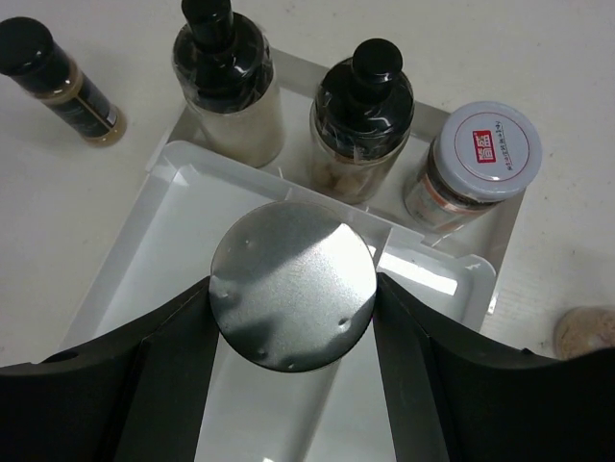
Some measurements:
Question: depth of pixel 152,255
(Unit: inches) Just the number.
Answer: 11.9

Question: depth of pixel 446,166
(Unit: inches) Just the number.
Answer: 8.7

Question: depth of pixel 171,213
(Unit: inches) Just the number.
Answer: 12.2

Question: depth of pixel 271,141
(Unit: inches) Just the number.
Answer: 11.6

